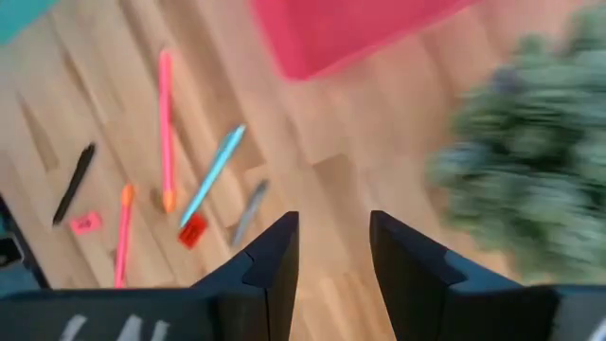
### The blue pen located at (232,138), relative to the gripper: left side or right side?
Left.

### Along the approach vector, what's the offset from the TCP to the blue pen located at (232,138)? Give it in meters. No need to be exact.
0.21 m.

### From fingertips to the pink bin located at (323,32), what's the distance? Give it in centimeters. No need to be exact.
22 cm.

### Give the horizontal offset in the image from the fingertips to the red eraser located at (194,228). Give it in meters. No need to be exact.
0.14 m left.

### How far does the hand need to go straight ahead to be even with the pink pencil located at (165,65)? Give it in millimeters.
247 mm.

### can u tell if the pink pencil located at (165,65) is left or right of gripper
Left.

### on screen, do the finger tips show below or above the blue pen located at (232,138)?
Below.

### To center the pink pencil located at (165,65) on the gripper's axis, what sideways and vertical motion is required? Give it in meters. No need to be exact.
0.16 m left, 0.05 m up.

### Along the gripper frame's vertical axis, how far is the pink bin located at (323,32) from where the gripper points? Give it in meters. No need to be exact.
0.08 m up.

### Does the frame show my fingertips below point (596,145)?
Yes.

